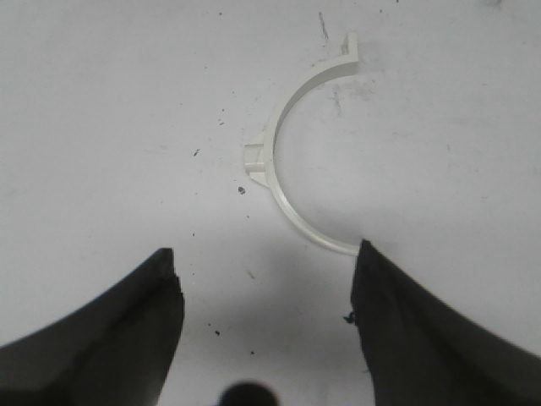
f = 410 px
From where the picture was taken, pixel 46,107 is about 28 cm away.
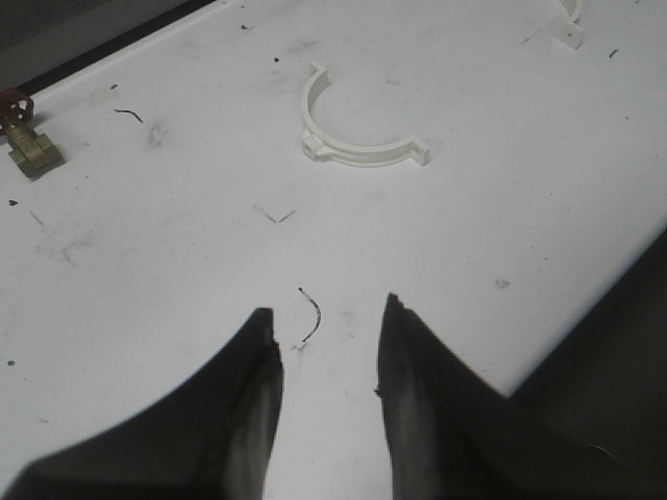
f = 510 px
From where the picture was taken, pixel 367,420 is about 33 cm away.
